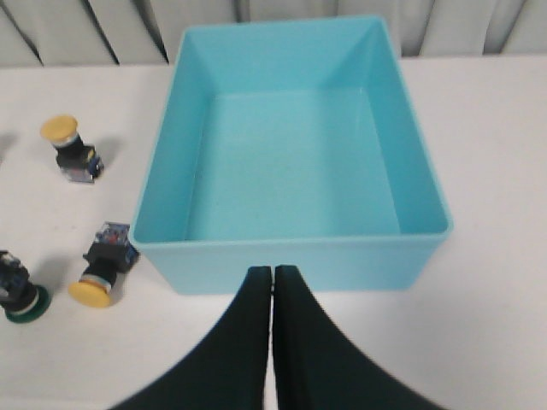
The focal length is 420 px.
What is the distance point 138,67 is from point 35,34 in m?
0.155

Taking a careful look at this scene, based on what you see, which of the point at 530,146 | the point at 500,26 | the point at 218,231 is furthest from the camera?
the point at 500,26

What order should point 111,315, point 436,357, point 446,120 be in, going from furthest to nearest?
1. point 446,120
2. point 111,315
3. point 436,357

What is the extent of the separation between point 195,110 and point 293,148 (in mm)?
126

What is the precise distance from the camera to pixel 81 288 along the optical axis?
1.206 ft

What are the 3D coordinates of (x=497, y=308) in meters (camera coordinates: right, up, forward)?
(0.189, -0.097, 0.362)

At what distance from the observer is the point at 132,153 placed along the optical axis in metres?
0.521

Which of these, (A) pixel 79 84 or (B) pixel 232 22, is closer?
(B) pixel 232 22

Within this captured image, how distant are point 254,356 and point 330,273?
0.280 metres

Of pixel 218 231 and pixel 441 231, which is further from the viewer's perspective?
pixel 218 231

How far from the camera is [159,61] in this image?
0.640m

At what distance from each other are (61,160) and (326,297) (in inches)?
12.82

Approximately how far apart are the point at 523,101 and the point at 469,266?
0.869 ft

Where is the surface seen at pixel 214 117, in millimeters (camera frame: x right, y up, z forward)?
(-81, 101, 539)

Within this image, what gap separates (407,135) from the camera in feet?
1.273

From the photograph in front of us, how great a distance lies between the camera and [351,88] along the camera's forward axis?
0.554 meters

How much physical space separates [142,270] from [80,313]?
0.210 feet

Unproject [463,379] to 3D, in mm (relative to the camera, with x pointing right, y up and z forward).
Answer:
(145, -142, 327)

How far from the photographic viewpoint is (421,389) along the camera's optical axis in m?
0.325

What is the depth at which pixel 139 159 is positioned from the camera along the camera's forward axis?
0.513 meters

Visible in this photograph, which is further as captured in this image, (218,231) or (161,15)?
(161,15)

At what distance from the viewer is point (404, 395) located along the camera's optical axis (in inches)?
2.36

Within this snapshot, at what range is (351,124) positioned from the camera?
51.3cm
